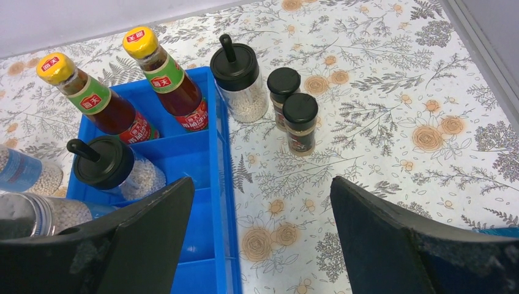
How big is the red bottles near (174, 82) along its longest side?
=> 6.0 inches
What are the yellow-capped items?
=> They are bottles of dark reddish-brown liquid.
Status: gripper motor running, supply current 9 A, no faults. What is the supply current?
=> The supply current is 9 A.
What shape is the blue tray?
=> Rectangular
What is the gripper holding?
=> Nothing
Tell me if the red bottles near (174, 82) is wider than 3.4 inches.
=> Nope
